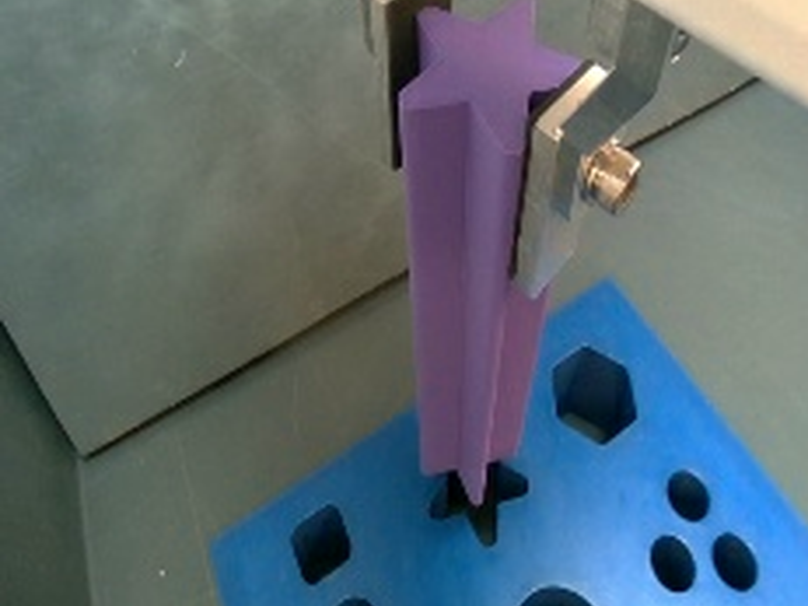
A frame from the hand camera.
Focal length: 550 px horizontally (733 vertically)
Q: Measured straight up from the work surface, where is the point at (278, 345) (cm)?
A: It's 0.0 cm up.
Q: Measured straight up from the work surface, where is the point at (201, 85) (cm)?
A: Its height is 10.2 cm.
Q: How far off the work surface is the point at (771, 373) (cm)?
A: It's 0.0 cm up.
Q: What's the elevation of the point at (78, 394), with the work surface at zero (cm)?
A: Its height is 2.5 cm.
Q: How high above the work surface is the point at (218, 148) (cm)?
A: Its height is 8.0 cm.
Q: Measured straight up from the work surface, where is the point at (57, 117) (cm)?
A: Its height is 11.1 cm.
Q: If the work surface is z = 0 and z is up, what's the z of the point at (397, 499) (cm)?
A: Its height is 4.9 cm.
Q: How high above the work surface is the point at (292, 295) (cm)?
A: Its height is 1.8 cm.
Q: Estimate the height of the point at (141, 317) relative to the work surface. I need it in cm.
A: It's 3.8 cm up.
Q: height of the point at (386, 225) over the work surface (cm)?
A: Its height is 2.2 cm.
